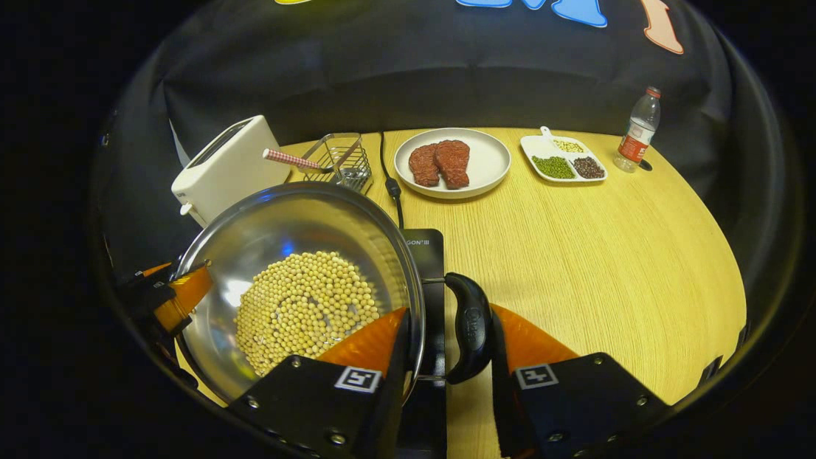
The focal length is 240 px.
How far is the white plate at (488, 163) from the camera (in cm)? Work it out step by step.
Physical size ~ 20.2 cm
Edge pixels: (395, 163), (510, 163)
Size in the image = 510 - 395 = 115 px
Depth = focal length * physical size / size in the image = 240 * 20.2 / 115 = 42.2 cm
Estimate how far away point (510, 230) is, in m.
0.318
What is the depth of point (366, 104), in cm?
46.2
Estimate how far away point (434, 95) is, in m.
0.453
